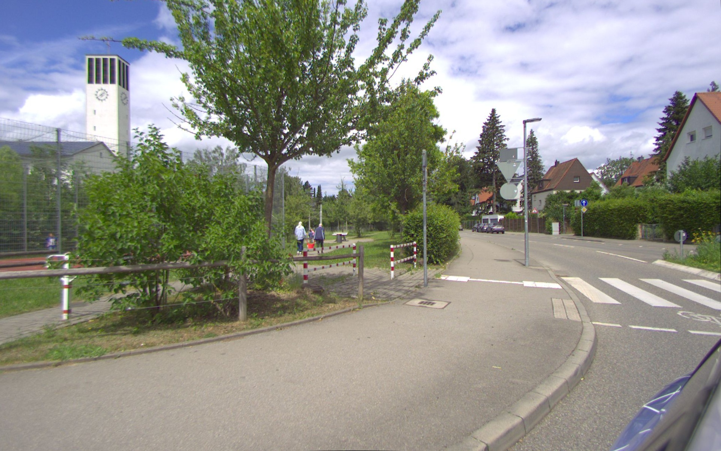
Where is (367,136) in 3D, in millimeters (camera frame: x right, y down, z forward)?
(200, -1348, 6221)

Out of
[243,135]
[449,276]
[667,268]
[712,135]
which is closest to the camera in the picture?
[243,135]

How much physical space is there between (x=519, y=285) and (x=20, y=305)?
10239 millimetres

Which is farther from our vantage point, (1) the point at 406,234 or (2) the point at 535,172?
(2) the point at 535,172

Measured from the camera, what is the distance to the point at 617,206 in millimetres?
30950

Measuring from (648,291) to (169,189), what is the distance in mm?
10253

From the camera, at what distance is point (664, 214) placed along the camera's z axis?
85.3ft

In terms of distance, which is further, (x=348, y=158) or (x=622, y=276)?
(x=348, y=158)

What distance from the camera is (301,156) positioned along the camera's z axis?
355 inches

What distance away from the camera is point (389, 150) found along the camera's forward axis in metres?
15.6

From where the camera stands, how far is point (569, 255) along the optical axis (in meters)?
17.4

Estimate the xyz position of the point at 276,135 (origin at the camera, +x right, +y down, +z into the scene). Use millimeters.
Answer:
(-1513, -1559, 7089)

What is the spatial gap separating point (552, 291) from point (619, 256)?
10052 millimetres

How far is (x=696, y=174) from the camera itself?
27713 mm

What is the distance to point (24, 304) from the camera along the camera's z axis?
6414 millimetres

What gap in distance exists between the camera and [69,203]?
421 centimetres

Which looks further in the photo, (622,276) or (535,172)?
(535,172)

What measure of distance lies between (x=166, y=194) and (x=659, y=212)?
3573 cm

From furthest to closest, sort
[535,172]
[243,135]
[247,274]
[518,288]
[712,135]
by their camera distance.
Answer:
[535,172] → [712,135] → [518,288] → [243,135] → [247,274]

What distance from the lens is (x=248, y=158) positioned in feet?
29.9

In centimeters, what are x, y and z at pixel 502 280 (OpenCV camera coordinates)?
(398, 154, 1010)

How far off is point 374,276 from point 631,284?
6648mm

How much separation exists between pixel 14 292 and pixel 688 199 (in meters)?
32.9
